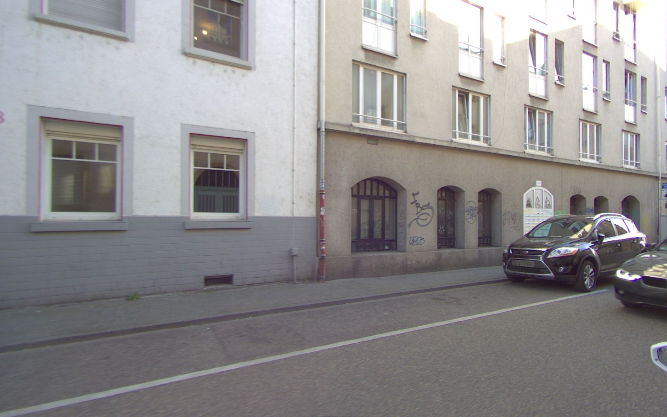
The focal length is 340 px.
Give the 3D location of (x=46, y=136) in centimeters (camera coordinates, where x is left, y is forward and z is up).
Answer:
(478, 564, 118)

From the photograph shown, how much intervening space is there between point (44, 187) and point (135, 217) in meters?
1.40

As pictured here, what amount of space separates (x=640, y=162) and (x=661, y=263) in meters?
14.0

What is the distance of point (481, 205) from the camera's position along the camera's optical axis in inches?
455

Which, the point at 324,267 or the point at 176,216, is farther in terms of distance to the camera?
the point at 324,267

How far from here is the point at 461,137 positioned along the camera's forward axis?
10.4 m

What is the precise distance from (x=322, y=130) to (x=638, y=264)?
6.45 metres

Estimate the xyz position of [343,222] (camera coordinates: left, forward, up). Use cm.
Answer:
(-17, 823, -28)

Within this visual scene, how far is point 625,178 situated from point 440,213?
36.2 feet

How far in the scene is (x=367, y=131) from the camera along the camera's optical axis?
8.43 meters

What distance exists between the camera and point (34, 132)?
17.7ft

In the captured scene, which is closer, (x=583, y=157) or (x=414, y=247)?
(x=414, y=247)

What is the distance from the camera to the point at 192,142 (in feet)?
22.0

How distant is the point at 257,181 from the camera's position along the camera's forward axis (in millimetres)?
7174

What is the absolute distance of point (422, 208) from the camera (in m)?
9.48

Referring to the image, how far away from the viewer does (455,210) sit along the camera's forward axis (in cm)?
1043

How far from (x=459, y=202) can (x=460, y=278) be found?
2.63 meters

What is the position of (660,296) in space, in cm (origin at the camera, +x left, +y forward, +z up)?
(-519, 546, -131)

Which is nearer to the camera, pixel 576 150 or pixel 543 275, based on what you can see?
pixel 543 275

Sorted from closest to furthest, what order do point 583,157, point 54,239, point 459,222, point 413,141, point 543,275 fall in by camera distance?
point 54,239, point 543,275, point 413,141, point 459,222, point 583,157

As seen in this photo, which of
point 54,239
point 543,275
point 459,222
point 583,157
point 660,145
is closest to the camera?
point 54,239

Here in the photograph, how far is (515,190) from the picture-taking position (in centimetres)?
1148

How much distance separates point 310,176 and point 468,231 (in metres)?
5.45
